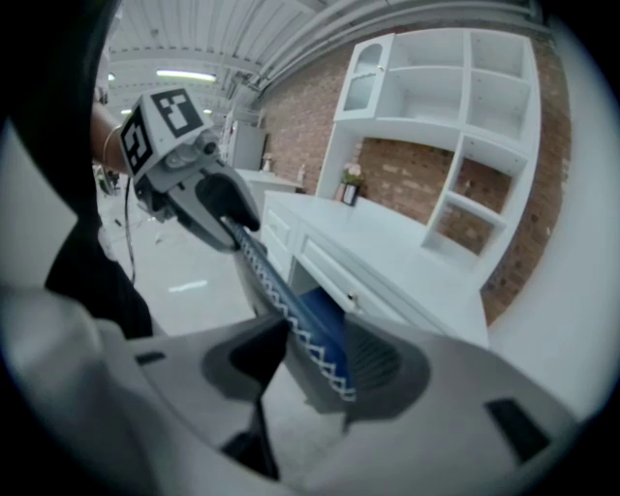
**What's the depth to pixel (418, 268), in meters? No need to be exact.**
Maybe 0.36 m.

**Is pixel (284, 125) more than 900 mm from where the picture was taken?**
Yes.

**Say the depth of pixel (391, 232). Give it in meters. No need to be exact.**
Its depth is about 0.62 m.

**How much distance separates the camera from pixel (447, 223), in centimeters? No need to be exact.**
About 63 cm.

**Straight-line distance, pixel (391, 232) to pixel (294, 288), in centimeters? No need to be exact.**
Approximately 54 cm.

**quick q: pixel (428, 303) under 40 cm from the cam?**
Yes.

